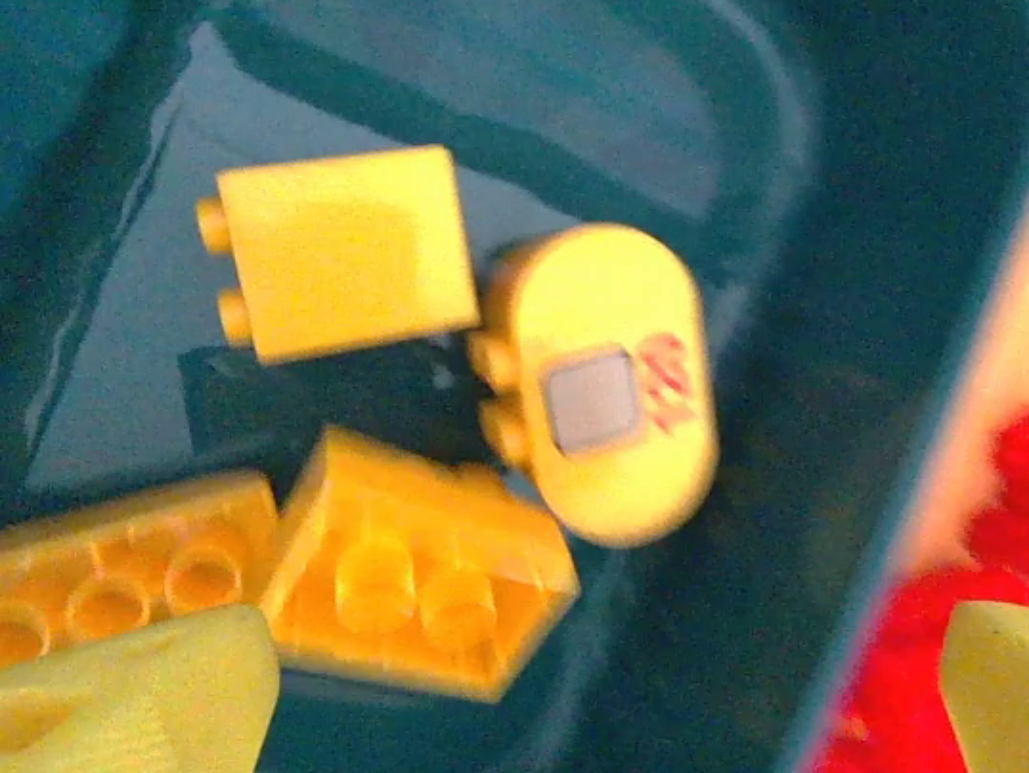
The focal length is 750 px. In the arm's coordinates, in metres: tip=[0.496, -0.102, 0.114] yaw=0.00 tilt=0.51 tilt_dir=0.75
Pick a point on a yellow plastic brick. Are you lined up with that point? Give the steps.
Yellow plastic brick: at (423, 578)
Going straight down, the gripper lands at: (504, 526)
Gap right in the picture: about -0.015 m
Gap up in the picture: about -0.006 m
Picture right, in the arm's axes = (cos(yaw), sin(yaw)) = (cos(0.00), sin(0.00)) = (1.000, 0.000)
Picture up, in the arm's axes = (-sin(yaw), cos(yaw)) = (0.000, 1.000)
Move = gap right * picture right + gap up * picture up = -0.015 * (1.000, 0.000) + (-0.006) * (0.000, 1.000) = (-0.015, -0.006) m
New position = tip + move = (0.496, -0.102) + (-0.015, -0.006) = (0.481, -0.108) m
Distance to move = sqrt((-0.015)^2 + (-0.006)^2) = 0.016 m
Lined up (within 0.02 m)? 0.016 < 0.02, so yes
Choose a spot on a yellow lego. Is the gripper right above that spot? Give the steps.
Yellow lego: at (347, 243)
Going straight down, the gripper lands at: (504, 526)
Gap right in the picture: about -0.025 m
Gap up in the picture: about 0.052 m
Picture right, in the arm's axes = (cos(yaw), sin(yaw)) = (cos(0.00), sin(0.00)) = (1.000, 0.000)
Picture up, in the arm's axes = (-sin(yaw), cos(yaw)) = (0.000, 1.000)
Move = gap right * picture right + gap up * picture up = -0.025 * (1.000, 0.000) + 0.052 * (0.000, 1.000) = (-0.025, 0.052) m
New position = tip + move = (0.496, -0.102) + (-0.025, 0.052) = (0.471, -0.050) m
Distance to move = sqrt((-0.025)^2 + 0.052^2) = 0.058 m
Lined up (within 0.02 m)? 0.058 >= 0.02, so no
